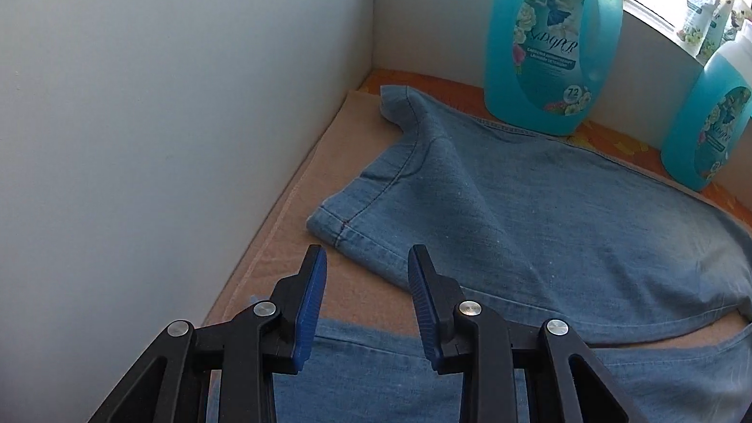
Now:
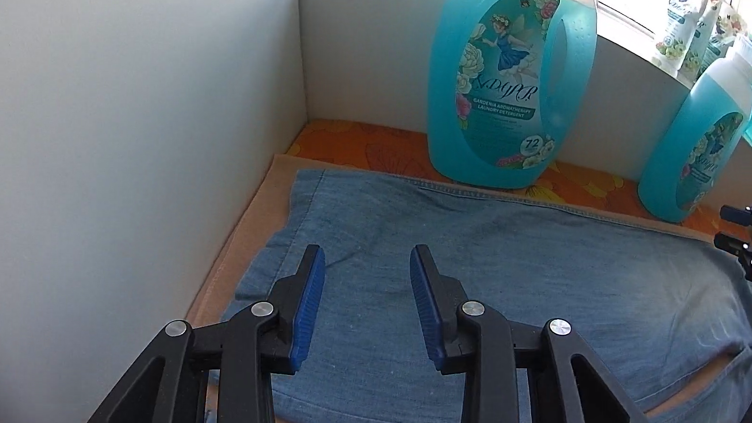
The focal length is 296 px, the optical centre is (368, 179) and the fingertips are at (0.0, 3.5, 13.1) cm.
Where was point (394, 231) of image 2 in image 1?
[462, 152]
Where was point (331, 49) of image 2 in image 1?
[399, 6]
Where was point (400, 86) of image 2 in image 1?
[459, 42]
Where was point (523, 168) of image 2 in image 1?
[565, 115]
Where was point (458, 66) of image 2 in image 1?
[515, 21]
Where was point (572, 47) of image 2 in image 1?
[603, 15]
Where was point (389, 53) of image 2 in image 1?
[451, 12]
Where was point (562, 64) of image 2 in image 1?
[596, 29]
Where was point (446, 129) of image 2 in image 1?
[503, 75]
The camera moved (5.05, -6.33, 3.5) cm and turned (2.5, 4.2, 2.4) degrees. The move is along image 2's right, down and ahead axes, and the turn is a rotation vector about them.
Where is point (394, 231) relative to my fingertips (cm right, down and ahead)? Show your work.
In image 1: (462, 152)
Lens distortion: small
Corrected for the turn = (462, 152) rotated by (-2.5, -4.2, -2.4) degrees = (437, 162)
Shift in y = 162 - 231 = -69 px
Pixels from centre = 162 - 179 = -17 px
Depth = (focal length * move down - pixels from centre * move ahead) / shift = (296 * (-6.33) - (-17) * 3.5) / (-69) = (-1873.68 - (-59.5)) / (-69) = -1814.18 / (-69) = 26.3 cm
Right of the camera = (x - centre x) * depth / focal length = (394 - 368) * 26.3 / 296 = 2.3 cm
Down from the camera = (y - centre y) * depth / focal length = (231 - 179) * 26.3 / 296 = 4.6 cm
Offset = (right, down, depth) - fingertips = (2.3, 4.6, 26.3) - (0.0, 3.5, 13.1) = (2.3, 1.1, 13.2) cm
Between the fingers? no
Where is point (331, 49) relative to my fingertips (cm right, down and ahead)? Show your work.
In image 1: (399, 6)
Lens distortion: too large to triangulate
Depth: about 32.0 cm
Right of the camera: about -4.3 cm
Down from the camera: about -15.1 cm
Offset = (right, down, depth) - fingertips = (-4.3, -15.1, 32.0) - (0.0, 3.5, 13.1) = (-4.3, -18.6, 18.9) cm
Between the fingers? no
